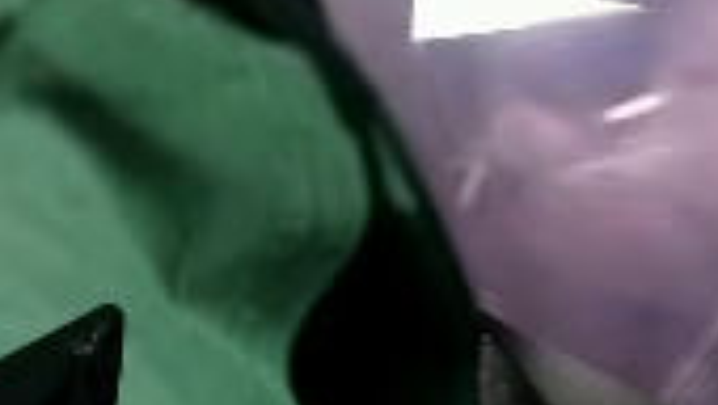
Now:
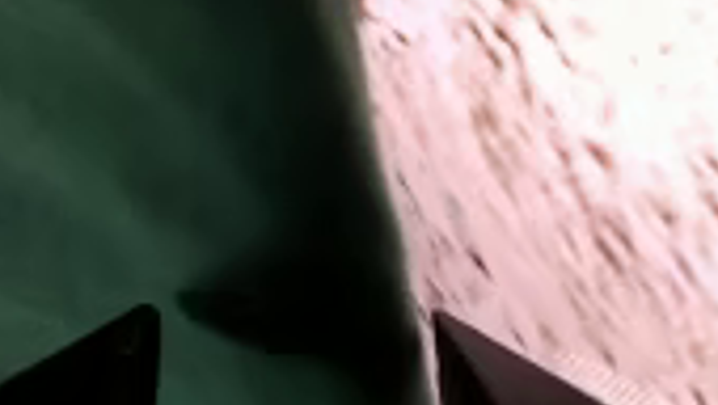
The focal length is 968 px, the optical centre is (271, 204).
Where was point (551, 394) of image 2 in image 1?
on the gripper
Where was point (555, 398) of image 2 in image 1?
on the gripper
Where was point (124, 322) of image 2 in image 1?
on the gripper
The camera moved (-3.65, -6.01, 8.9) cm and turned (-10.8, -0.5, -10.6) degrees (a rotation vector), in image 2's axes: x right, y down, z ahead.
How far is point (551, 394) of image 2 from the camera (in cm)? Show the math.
Match in image 1: it moves with the camera, so can't triangulate
Depth by eye: about 15.2 cm
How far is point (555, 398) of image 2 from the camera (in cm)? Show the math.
Match in image 1: it moves with the camera, so can't triangulate
Depth by eye: about 15.0 cm
